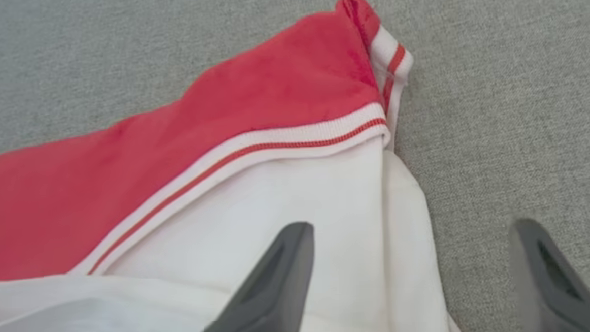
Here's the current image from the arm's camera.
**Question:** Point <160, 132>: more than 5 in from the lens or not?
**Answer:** Yes

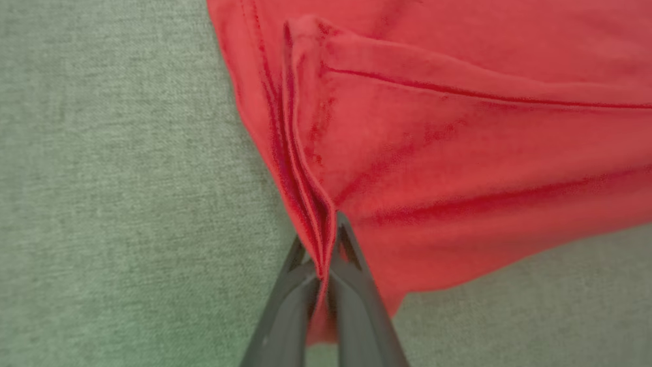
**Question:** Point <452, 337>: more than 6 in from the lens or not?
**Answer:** No

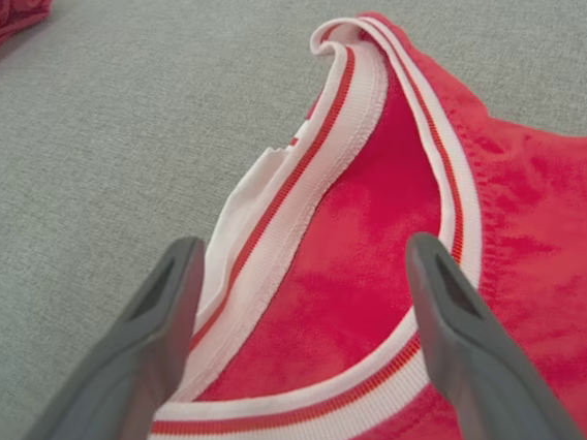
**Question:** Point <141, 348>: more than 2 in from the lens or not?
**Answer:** Yes

